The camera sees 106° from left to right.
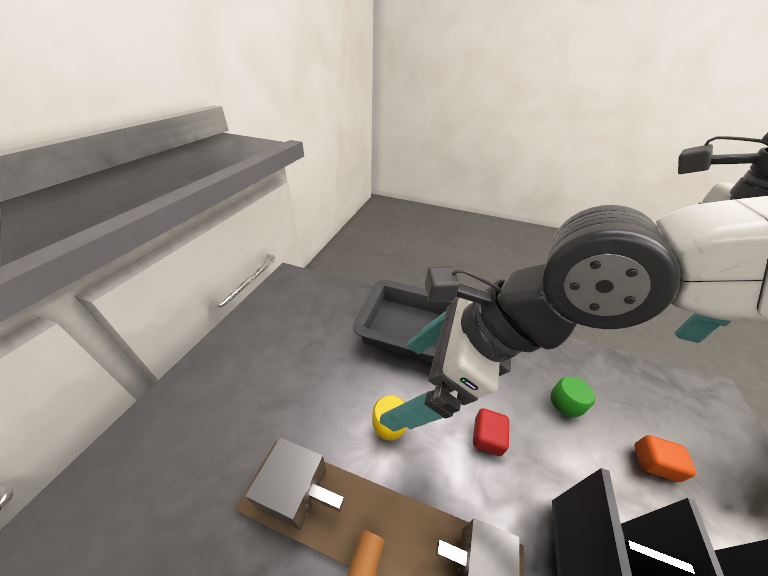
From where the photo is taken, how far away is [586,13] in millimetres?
1839

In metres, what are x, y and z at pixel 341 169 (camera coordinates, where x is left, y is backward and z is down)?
(0.329, -2.259, -0.917)

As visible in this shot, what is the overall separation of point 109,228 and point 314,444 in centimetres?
56.3

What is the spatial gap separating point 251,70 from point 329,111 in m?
0.720

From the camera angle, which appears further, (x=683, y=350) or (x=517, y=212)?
(x=517, y=212)

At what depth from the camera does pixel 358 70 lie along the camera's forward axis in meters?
2.128

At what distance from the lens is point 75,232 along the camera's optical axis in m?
0.566

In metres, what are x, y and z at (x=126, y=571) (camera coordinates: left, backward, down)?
(0.300, -0.341, 0.331)

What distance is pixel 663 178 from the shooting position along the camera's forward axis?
7.266 ft

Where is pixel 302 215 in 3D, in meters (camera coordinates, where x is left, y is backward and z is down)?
(0.530, -1.898, -0.471)

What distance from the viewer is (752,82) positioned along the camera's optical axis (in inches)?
70.43

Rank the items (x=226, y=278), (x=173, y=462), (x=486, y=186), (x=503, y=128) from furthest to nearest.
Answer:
(x=486, y=186), (x=503, y=128), (x=226, y=278), (x=173, y=462)

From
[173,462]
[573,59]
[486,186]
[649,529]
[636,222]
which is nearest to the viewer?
[636,222]

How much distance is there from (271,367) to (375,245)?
1.863 m

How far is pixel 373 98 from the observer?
2533 mm

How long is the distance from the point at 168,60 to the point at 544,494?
1.469m

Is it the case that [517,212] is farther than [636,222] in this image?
Yes

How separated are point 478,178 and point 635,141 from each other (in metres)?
1.112

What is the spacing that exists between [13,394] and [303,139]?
5.280 feet

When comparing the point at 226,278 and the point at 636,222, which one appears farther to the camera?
the point at 226,278

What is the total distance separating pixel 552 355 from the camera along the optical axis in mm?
601

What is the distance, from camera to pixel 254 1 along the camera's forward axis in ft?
3.863

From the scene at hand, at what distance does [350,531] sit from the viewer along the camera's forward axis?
14.50 inches
